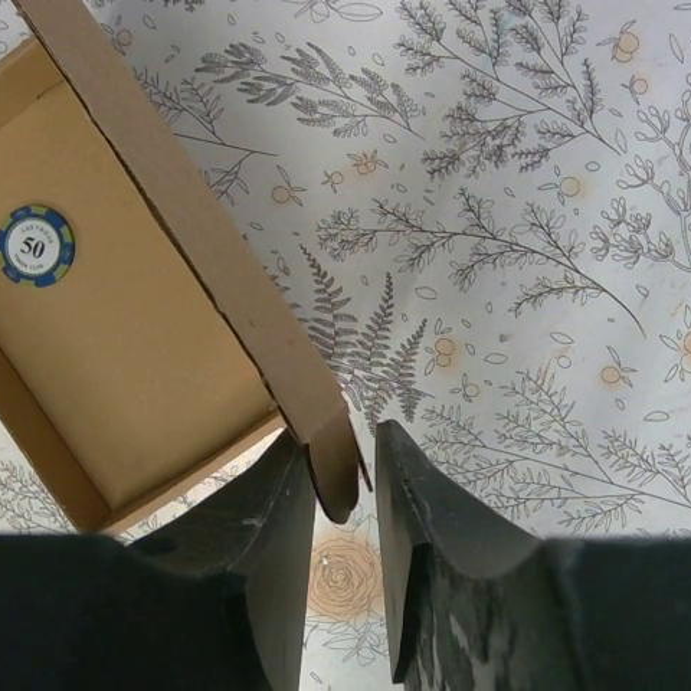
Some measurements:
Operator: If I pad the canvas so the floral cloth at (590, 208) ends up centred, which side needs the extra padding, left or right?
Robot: right
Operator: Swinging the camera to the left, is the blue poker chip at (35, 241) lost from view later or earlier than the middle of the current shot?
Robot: later
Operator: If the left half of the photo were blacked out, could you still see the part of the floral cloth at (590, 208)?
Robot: yes
